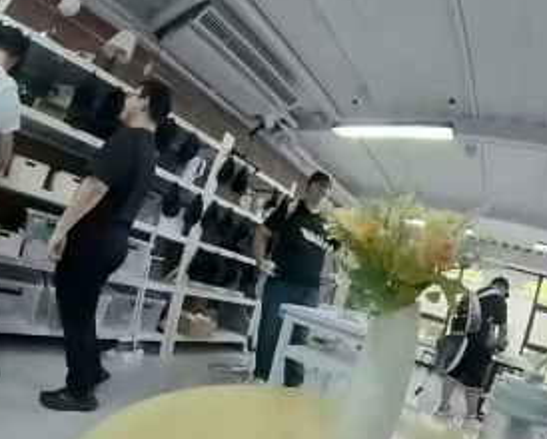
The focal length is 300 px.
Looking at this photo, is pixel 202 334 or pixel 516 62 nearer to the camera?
pixel 516 62

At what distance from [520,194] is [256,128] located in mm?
3486

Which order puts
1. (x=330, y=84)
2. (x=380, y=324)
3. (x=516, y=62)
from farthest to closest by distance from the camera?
(x=330, y=84) → (x=516, y=62) → (x=380, y=324)

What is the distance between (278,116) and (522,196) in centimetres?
334.7

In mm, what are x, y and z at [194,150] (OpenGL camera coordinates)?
(-653, 574, -2686)

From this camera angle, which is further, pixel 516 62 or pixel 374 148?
pixel 374 148

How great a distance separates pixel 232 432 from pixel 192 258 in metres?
2.638

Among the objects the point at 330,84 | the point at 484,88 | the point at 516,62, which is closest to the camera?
the point at 516,62

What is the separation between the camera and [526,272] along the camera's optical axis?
4195 millimetres

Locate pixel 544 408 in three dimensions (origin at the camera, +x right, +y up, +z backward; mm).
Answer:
(294, -197, -196)

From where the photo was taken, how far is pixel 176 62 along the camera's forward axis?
3.051 meters

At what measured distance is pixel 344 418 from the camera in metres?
0.291

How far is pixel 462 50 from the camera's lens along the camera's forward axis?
6.772 ft

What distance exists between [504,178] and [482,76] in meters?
1.723

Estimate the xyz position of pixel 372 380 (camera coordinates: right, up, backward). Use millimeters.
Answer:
(102, -175, -287)

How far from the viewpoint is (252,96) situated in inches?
135.84

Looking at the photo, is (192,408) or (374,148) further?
(374,148)

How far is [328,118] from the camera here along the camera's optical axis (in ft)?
11.934

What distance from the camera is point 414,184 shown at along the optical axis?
456.8 centimetres

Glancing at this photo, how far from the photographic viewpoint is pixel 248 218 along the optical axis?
10.729 feet

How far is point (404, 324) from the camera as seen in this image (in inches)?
11.83

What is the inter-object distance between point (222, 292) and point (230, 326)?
0.640m

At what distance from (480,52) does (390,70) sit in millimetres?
839
